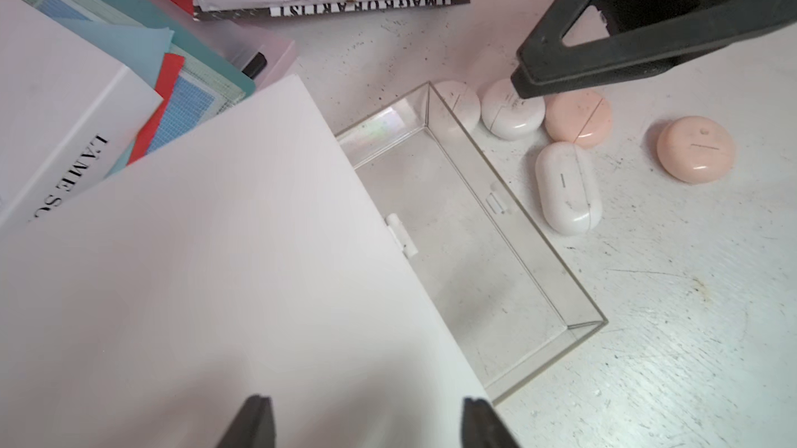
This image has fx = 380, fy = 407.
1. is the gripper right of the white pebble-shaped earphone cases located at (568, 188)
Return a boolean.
false
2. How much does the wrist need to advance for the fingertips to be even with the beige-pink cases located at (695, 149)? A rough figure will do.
20 cm
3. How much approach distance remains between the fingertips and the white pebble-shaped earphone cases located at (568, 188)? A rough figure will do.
18 cm
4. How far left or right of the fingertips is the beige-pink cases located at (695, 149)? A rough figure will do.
right: 22 cm
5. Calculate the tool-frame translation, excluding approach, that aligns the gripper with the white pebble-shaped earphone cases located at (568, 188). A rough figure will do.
right: 13 cm, down: 2 cm
